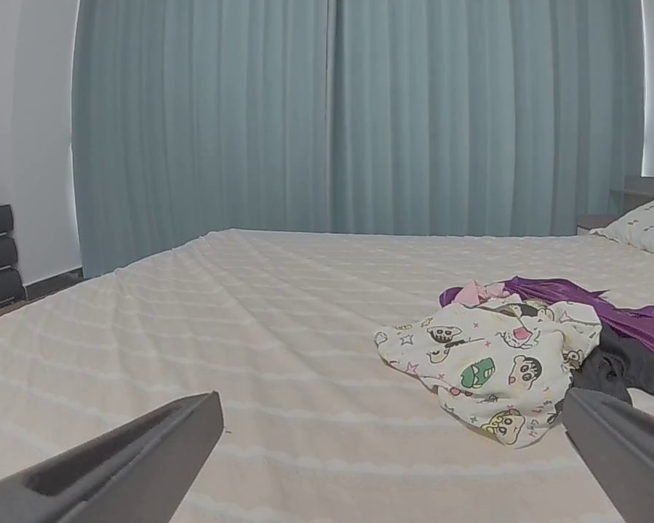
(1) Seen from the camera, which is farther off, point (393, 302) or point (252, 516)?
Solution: point (393, 302)
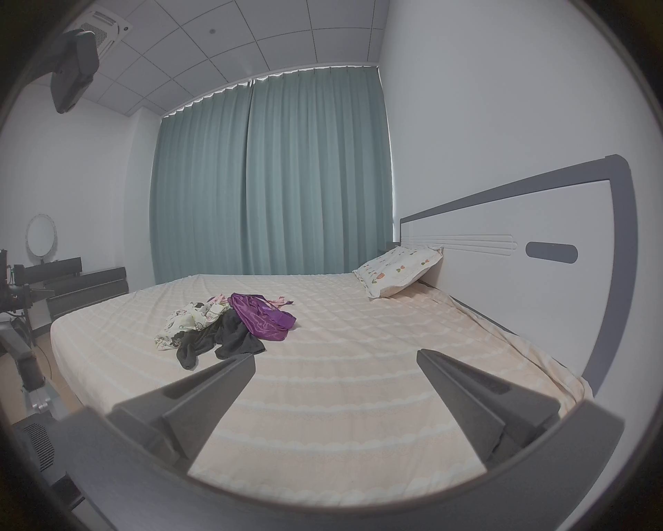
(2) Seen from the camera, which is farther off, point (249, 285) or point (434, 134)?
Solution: point (249, 285)
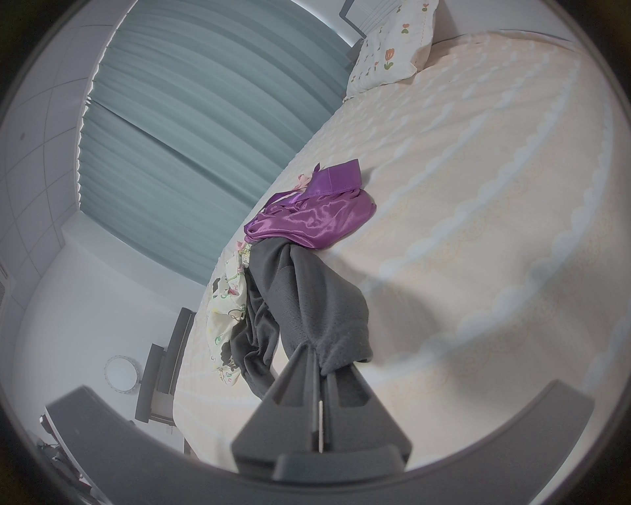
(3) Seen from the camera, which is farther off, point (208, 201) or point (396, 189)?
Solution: point (208, 201)
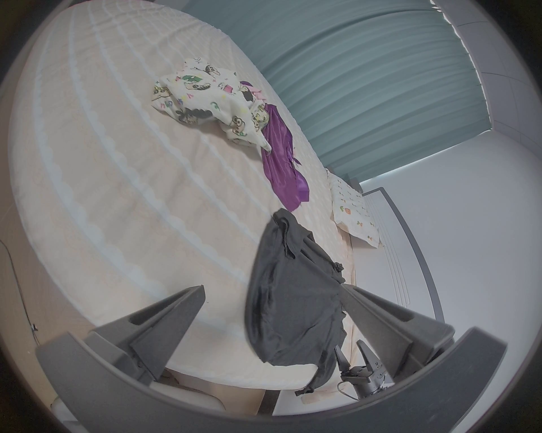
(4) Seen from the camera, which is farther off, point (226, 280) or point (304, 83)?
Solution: point (304, 83)
